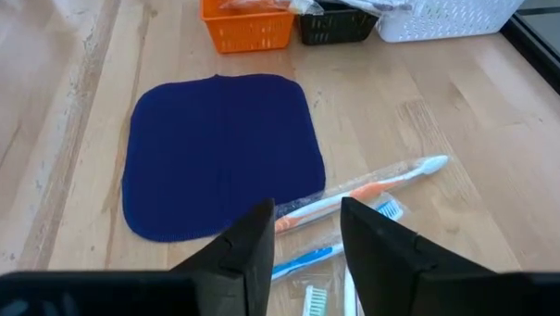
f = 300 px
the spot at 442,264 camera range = 2.4 in
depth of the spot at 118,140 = 11.9 in
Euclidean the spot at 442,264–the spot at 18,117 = 16.4 in
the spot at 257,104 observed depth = 13.1 in
